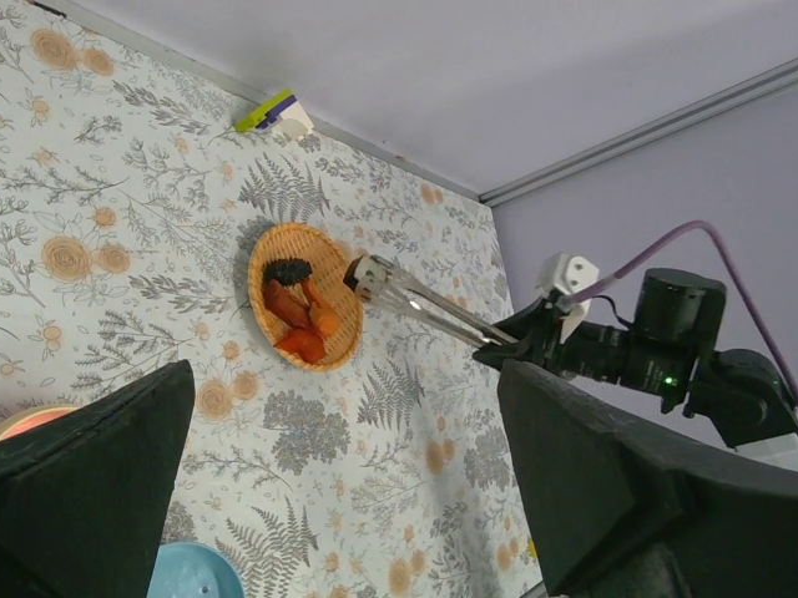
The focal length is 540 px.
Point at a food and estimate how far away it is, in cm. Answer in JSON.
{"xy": [284, 304], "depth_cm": 58.3}
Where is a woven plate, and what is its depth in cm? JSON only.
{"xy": [292, 239], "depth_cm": 63.4}
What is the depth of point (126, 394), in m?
0.112
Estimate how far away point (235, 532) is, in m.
0.495
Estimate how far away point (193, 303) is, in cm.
52.8
